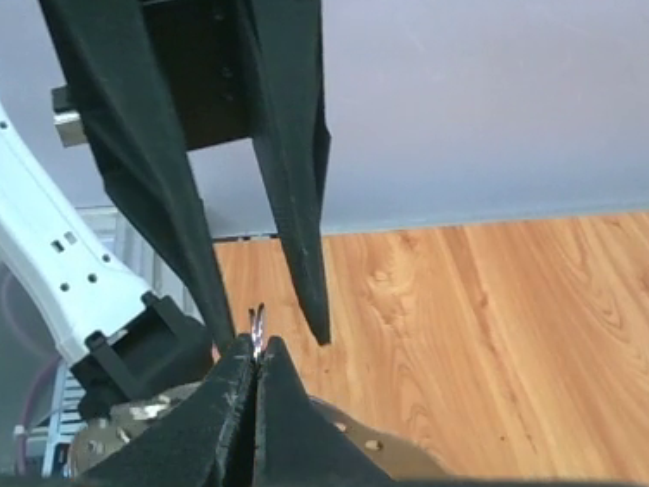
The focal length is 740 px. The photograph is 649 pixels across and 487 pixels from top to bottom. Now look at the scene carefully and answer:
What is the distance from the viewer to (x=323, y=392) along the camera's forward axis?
2.060 ft

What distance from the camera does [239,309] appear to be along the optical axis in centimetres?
69.7

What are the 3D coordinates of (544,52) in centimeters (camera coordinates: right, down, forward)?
(21.8, -19.0, 75.3)

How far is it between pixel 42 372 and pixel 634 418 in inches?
19.67

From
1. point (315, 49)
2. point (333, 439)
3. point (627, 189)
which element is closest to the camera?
point (333, 439)

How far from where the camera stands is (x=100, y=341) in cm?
46.0

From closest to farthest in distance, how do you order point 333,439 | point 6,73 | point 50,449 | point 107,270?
point 333,439 < point 107,270 < point 50,449 < point 6,73

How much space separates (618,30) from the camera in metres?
0.747

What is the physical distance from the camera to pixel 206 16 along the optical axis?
171 mm

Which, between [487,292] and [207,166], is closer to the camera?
[487,292]

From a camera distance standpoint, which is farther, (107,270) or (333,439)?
(107,270)

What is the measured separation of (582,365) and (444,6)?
35.2cm

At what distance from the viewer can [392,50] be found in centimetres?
72.9

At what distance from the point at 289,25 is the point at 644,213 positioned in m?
0.746

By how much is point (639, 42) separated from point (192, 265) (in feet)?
2.350

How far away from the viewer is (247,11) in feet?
0.537

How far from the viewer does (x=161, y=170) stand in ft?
0.522

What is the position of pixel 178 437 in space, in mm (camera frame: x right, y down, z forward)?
(-18, 24, 91)

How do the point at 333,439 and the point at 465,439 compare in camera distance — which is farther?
the point at 465,439

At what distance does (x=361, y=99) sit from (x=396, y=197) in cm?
13.4

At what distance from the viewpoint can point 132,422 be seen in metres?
0.453

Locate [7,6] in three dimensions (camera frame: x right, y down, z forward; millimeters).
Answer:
(-280, -210, 644)

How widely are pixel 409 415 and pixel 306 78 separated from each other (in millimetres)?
490
